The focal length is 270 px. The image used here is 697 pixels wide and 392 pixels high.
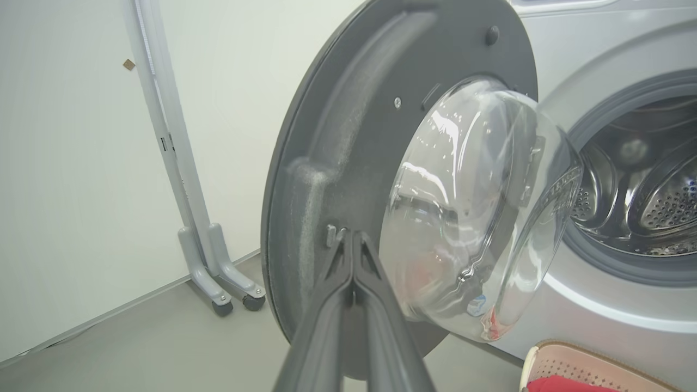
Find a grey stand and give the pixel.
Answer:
(201, 240)

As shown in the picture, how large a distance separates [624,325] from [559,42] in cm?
46.9

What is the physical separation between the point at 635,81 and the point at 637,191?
0.556ft

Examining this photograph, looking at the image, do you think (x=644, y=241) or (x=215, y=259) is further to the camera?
(x=215, y=259)

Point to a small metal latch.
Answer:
[332, 235]

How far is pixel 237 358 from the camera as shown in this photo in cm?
58.2

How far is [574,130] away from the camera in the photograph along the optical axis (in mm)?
400

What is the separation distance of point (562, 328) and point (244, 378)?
63.7 centimetres

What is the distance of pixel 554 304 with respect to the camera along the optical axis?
48.1 cm

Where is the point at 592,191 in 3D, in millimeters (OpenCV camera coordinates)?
(395, 2, 418)

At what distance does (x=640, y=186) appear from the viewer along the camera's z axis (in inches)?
15.17

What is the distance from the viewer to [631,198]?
397 millimetres

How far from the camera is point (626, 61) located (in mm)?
333

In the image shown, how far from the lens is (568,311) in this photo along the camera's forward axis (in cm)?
46.9

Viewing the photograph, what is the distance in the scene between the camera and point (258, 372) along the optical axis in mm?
552

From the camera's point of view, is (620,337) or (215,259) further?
(215,259)

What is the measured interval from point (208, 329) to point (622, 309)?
853 millimetres

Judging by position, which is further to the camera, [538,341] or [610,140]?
[538,341]

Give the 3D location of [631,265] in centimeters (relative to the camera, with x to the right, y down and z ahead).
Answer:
(45.1, 11.9, 40.2)
